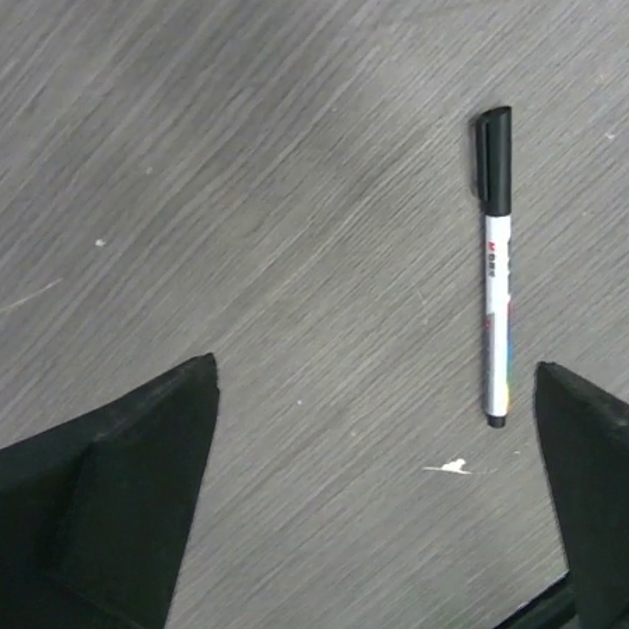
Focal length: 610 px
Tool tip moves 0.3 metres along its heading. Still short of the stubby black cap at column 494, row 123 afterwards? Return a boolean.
False

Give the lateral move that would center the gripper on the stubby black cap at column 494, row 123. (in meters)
0.044 metres right.

